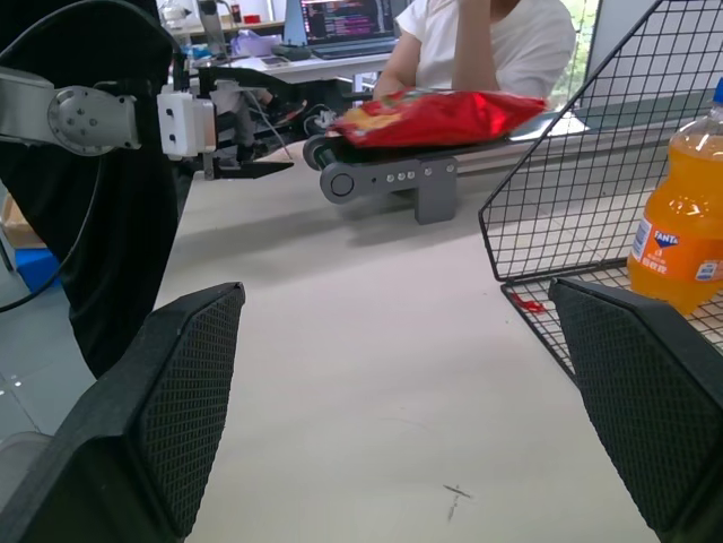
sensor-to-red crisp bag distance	43.1 centimeters
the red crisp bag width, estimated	5.7 centimeters
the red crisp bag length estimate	19.9 centimeters
